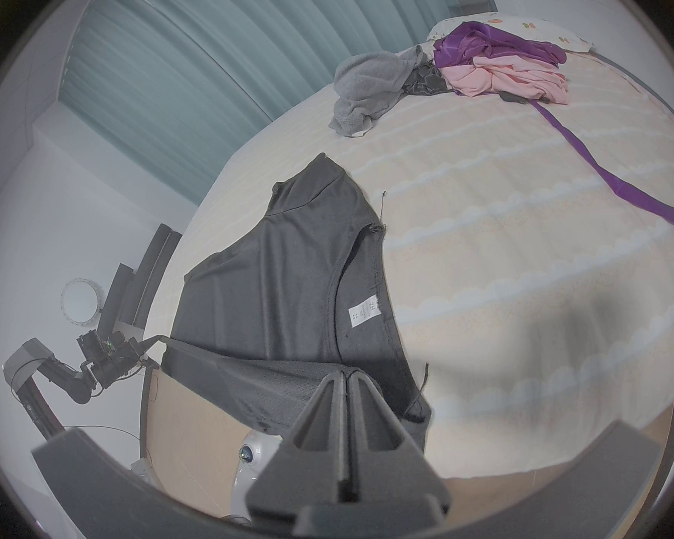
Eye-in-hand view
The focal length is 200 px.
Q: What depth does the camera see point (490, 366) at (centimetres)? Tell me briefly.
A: Point (490, 366) lies at roughly 10.5 centimetres from the camera.
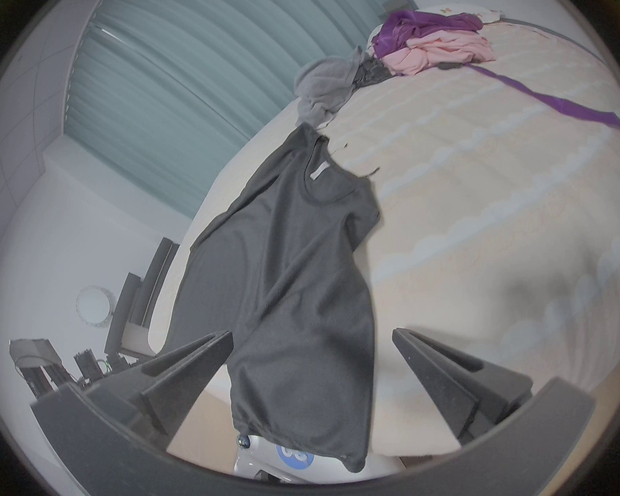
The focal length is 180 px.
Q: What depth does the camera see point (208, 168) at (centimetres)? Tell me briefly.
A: Point (208, 168) lies at roughly 169.5 centimetres from the camera.
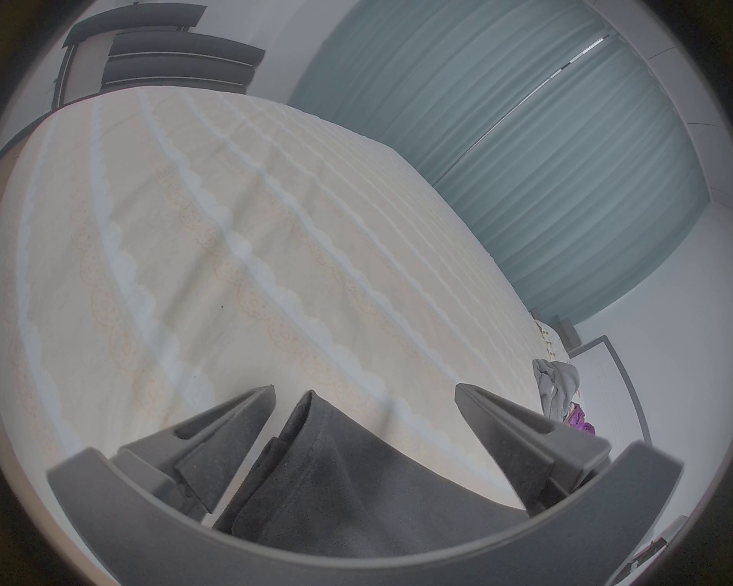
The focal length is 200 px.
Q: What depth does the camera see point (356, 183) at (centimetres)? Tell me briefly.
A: Point (356, 183) lies at roughly 31.6 centimetres from the camera.
